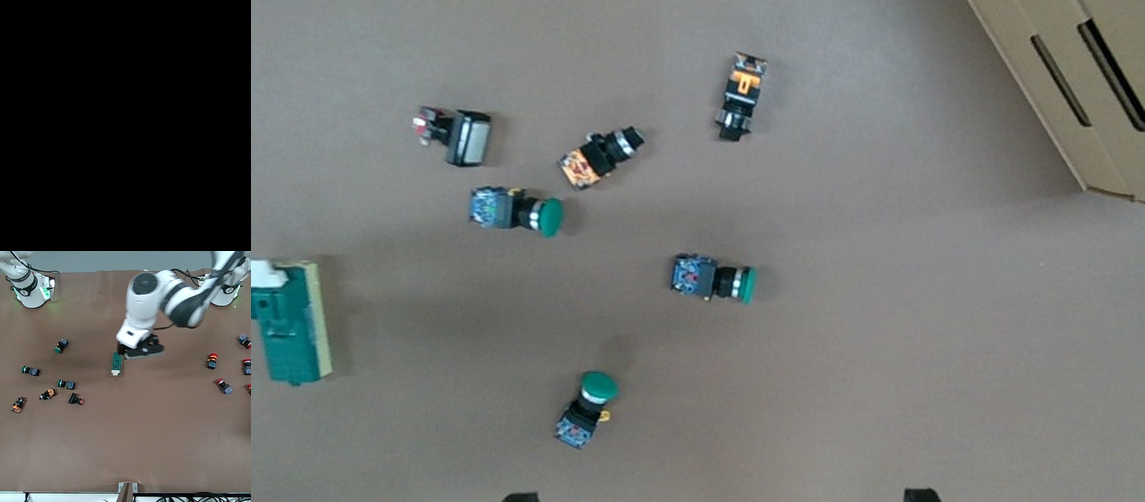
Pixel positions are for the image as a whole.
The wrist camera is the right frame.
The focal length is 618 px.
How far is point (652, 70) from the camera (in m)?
0.568
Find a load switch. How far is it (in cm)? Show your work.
Position in the image: (293, 323)
Endpoints: (280, 263), (298, 384)
Apparent span = √((298 - 280)² + (384 - 263)²) = 122 px
True span ≈ 12.3 cm
Distance from the camera = focal length × true span / apparent span = 618 × 12.3 / 122 = 62.3 cm
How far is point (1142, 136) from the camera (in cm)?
43.3
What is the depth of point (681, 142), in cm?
58.5
